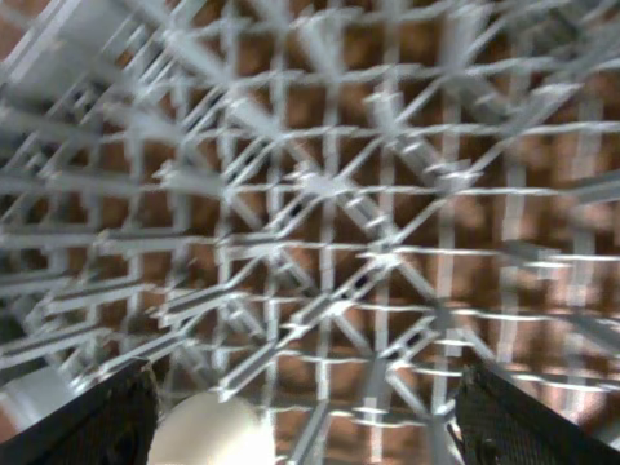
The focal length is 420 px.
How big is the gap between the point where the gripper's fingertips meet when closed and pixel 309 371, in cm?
21.0

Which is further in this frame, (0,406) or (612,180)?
(0,406)

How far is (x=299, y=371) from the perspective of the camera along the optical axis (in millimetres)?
297

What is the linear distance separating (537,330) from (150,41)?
1.111 ft

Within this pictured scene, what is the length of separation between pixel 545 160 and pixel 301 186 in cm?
15.5

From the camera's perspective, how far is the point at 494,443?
3.10 inches

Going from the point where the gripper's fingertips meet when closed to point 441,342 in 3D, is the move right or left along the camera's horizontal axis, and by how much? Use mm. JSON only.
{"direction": "right", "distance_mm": 86}

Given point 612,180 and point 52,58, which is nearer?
point 612,180

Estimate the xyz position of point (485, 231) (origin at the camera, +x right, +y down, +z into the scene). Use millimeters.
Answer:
(112, 0, 269)

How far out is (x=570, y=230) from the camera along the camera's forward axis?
260 mm

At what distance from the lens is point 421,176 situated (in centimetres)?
27.4

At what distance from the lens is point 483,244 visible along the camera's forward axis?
0.269 m

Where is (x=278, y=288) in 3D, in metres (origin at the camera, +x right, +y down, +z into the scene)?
(-0.022, 0.039, 0.294)

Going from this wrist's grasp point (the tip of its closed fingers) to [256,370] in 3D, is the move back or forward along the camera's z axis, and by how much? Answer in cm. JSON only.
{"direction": "forward", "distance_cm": 15.9}

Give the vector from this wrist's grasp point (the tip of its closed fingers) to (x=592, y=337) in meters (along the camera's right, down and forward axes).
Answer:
(0.149, 0.021, 0.124)

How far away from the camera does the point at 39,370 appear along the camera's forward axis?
31.8cm

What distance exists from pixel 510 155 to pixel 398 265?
9.9cm

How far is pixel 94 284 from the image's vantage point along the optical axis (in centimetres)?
28.1

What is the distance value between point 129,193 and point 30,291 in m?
0.108

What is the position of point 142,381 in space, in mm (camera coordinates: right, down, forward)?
(-35, 31, 87)

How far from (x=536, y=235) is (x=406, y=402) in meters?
0.137

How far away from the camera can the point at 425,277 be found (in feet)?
0.906

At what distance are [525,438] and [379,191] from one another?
219mm

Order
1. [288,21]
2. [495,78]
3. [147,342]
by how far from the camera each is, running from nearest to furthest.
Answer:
[495,78] → [288,21] → [147,342]

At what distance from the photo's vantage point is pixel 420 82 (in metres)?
0.272

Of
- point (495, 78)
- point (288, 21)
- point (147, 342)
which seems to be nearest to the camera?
point (495, 78)

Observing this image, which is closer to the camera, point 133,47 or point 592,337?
point 592,337
